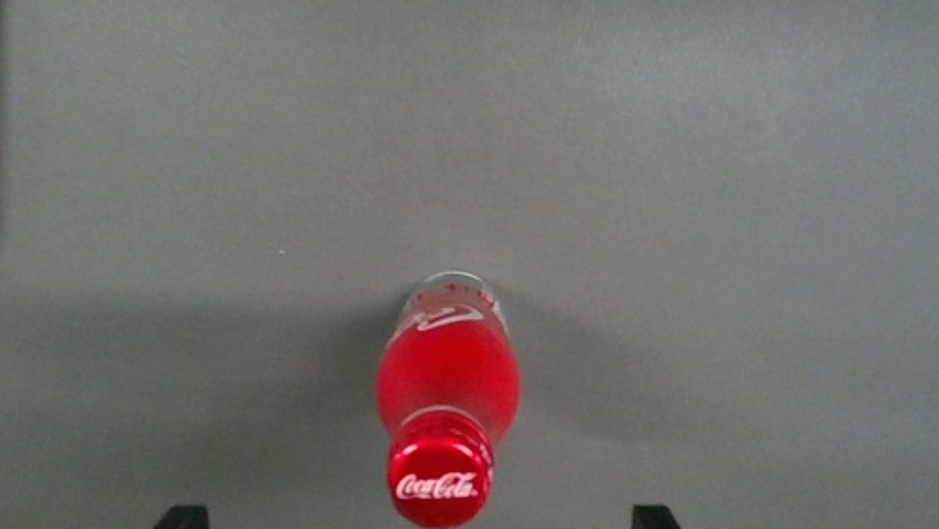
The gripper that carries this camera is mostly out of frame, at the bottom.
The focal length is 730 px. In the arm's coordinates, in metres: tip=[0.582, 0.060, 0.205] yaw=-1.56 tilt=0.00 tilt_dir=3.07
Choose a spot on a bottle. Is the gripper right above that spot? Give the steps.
Bottle: pixel (446, 386)
Spot straight below the gripper: (419, 476)
Gap right in the picture ≈ 0.006 m
Gap up in the picture ≈ 0.012 m
Picture right, in the arm's axes = (cos(yaw), sin(yaw)) = (cos(-1.56), sin(-1.56)) = (0.011, -1.000)
Picture up, in the arm's axes = (-sin(yaw), cos(yaw)) = (1.000, 0.011)
Move = gap right × picture right + gap up × picture up = 0.006 × (0.011, -1.000) + 0.012 × (1.000, 0.011) = (0.012, -0.006) m
Goal = tip + move = (0.582, 0.060) + (0.012, -0.006) = (0.594, 0.054) m
Distance to move = √(0.012² + (-0.006)²) = 0.013 m
Lined up (within 0.02 m)? 0.013 < 0.02, so yes
